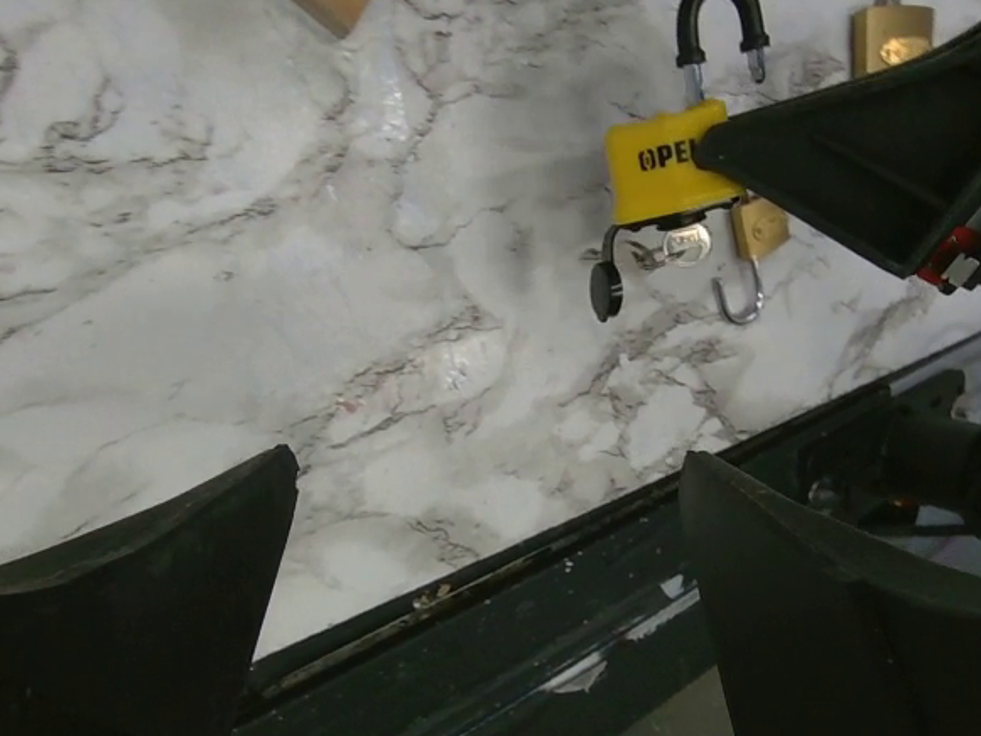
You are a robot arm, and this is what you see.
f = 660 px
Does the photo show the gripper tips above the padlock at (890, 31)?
no
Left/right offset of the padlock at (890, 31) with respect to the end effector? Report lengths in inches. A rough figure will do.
9 inches to the right
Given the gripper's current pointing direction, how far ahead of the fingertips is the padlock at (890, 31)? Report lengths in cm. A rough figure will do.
34 centimetres
